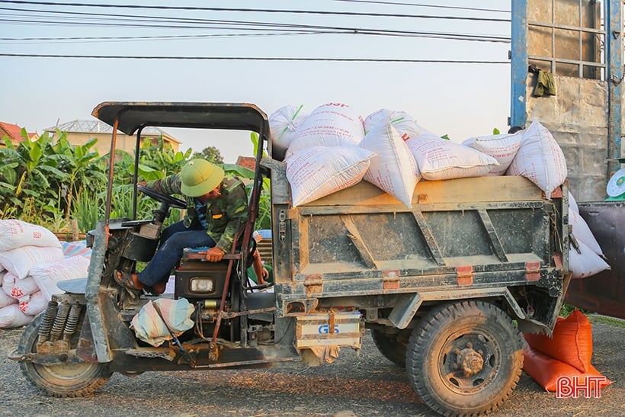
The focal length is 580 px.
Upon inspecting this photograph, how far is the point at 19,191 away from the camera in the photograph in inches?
490

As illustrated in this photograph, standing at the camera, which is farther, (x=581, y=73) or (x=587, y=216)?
(x=581, y=73)

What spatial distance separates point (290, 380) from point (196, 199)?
68.3 inches

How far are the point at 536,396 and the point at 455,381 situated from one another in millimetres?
841

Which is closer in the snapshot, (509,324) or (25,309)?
(509,324)

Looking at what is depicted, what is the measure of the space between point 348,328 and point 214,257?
1047 millimetres

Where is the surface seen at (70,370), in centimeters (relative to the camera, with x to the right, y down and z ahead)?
(-182, 122, 435)

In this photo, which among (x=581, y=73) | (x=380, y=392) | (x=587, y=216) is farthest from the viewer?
(x=581, y=73)

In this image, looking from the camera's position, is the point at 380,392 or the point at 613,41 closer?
the point at 380,392

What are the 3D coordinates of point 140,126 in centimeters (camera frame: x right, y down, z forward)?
(-136, -65, 458)

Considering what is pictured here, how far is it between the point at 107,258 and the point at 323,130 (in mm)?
1838

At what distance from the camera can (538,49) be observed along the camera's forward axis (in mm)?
7910

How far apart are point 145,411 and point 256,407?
2.58 feet

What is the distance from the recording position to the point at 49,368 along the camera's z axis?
434 centimetres

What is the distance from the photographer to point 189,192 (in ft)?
13.7

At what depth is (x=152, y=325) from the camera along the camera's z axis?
397 cm

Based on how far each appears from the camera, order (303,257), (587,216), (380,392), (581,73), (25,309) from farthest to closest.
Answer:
1. (581,73)
2. (25,309)
3. (587,216)
4. (380,392)
5. (303,257)

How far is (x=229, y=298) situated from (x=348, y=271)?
93 centimetres

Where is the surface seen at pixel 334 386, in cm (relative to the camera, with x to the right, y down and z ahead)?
(18, 145, 472)

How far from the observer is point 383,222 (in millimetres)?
3982

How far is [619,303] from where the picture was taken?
5.04 m

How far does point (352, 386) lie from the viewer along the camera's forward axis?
473 cm

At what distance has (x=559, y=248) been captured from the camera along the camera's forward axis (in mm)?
4168
